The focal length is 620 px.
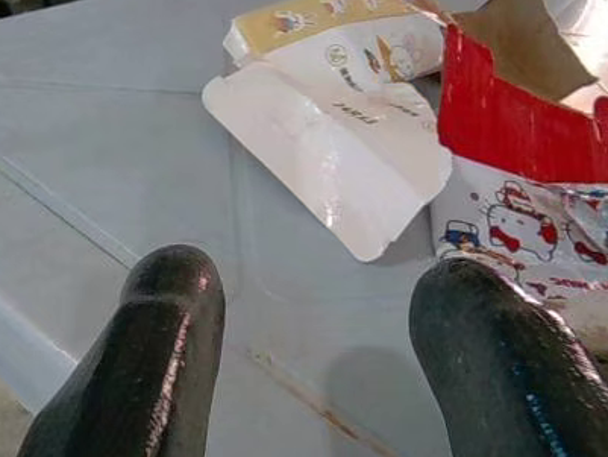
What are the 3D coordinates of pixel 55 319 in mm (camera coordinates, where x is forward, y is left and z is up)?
(152, 63, -23)

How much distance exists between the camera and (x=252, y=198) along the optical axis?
20.7 centimetres

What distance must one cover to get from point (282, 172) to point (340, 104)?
0.035 metres

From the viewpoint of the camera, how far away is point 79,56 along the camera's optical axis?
0.246 metres

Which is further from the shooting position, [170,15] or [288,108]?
[170,15]

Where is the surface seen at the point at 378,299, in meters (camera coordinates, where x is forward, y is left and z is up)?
(0.186, -0.022, -0.021)

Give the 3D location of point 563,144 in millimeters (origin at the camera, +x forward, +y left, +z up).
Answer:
(252, -104, 34)

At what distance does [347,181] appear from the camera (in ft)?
0.653

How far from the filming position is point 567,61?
0.305 m

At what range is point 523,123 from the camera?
24.6 cm

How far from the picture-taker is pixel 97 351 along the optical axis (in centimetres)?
7.2

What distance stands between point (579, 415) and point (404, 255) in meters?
0.140

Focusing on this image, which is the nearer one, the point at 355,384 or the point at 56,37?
the point at 355,384

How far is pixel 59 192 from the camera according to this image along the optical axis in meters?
0.186

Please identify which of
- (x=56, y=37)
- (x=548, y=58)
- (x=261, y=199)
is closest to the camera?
(x=261, y=199)

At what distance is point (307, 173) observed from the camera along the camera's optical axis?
20.4 centimetres

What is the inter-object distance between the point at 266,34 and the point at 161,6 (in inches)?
3.55

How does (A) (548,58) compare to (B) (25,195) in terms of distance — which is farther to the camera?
(A) (548,58)

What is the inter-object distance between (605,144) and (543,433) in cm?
23.1

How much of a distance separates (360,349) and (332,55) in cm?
12.3

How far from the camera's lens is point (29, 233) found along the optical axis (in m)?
0.171

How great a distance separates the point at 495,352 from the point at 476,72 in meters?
0.192

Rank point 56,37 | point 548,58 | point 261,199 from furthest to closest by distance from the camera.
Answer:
point 548,58 > point 56,37 > point 261,199
